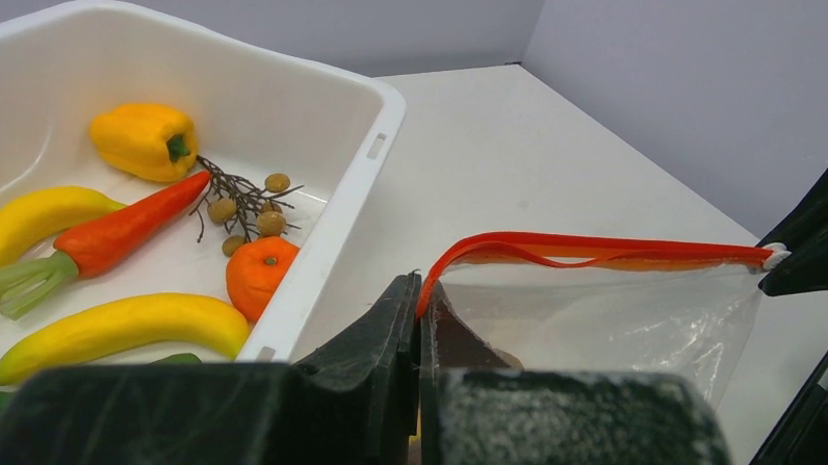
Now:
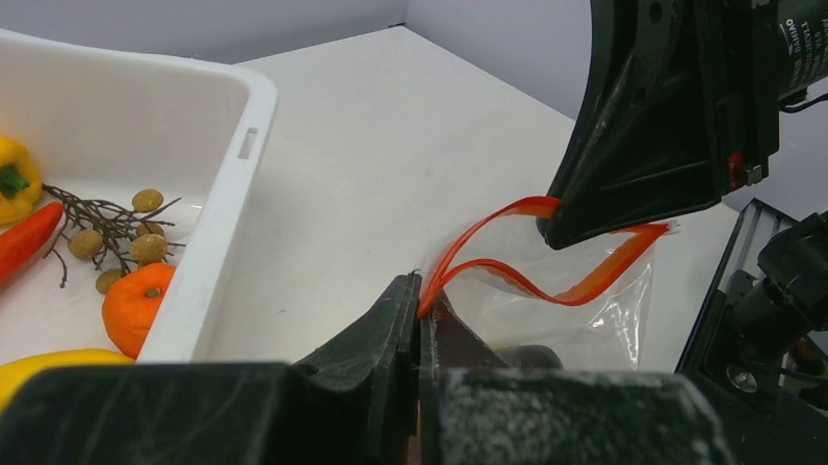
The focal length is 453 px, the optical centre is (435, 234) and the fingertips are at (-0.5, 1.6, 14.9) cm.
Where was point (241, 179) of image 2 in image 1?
[367, 176]
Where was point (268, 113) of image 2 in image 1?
[397, 124]
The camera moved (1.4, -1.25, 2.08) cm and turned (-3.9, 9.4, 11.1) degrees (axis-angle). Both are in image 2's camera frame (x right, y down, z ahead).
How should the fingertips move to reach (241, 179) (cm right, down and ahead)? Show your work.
Match in image 1: (367, 176)
Lens distortion: small
Without the rotation = (367, 176) rotated by (3.9, -9.4, -11.1) degrees = (274, 164)
Parallax in x = 274 - 241 = 33 px
Pixels from centre = 274 - 435 = -161 px
Depth = (focal length × move right - pixels from centre × move ahead) / parallax = (453 × 1.4 - (-161) × 2.08) / 33 = (634.2 - (-334.88)) / 33 = 969.08 / 33 = 29.4 cm
Right of the camera = (x - centre x) × depth / focal length = (241 - 435) × 29.4 / 453 = -12.6 cm
Down from the camera = (y - centre y) × depth / focal length = (179 - 234) × 29.4 / 453 = -3.6 cm
From the fingertips = (right, down, depth) - fingertips = (-12.6, -3.6, 29.4) - (-0.5, 1.6, 14.9) = (-12.1, -5.2, 14.5) cm
Between the fingers? no
